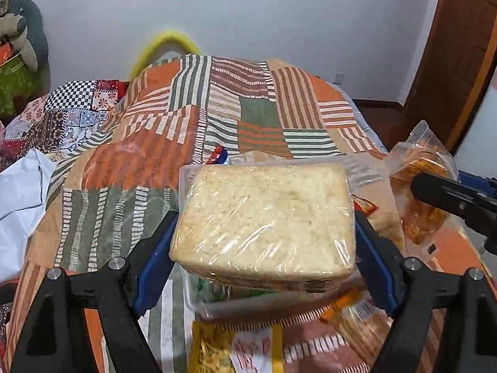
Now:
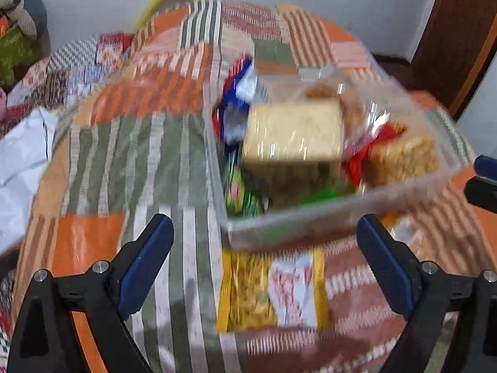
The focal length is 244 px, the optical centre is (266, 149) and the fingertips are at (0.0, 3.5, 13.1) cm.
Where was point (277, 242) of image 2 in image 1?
[242, 315]
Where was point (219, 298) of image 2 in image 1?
[190, 358]
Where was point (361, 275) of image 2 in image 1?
[321, 345]
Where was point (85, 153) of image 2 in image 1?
[76, 215]
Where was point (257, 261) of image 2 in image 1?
[223, 331]
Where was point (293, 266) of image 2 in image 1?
[253, 337]
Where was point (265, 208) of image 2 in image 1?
[226, 293]
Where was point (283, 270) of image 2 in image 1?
[244, 340]
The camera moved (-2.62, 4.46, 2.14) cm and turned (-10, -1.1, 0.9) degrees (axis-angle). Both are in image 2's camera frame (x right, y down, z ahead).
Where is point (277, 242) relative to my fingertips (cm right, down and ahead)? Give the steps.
Match in image 1: (242, 315)
Lens distortion: too large to triangulate
Depth by eye ≈ 20.0 cm
Right of the camera ≈ 0.9 cm
Down from the camera ≈ 8.0 cm
Offset = (right, down, depth) - fingertips = (0.9, 8.0, 20.0) - (0.0, 3.5, 13.1) = (0.9, 4.5, 6.9) cm
Between the fingers? no
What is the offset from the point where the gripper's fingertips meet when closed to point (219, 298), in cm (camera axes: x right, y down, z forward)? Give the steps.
Match in image 1: (190, 358)
Lens distortion: too large to triangulate
Depth by eye ≈ 15.3 cm
Right of the camera ≈ -3.4 cm
Down from the camera ≈ 11.0 cm
Offset = (right, down, depth) - fingertips = (-3.4, 11.0, 15.3) - (0.0, 3.5, 13.1) = (-3.4, 7.5, 2.2) cm
Between the fingers? no
